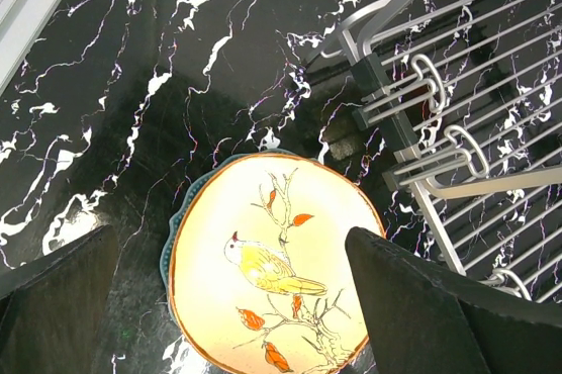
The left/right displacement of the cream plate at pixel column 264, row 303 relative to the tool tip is 23 mm right.
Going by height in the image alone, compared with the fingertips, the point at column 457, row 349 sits lower.
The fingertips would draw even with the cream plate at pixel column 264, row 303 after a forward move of 65 mm.
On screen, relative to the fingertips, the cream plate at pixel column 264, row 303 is lower.
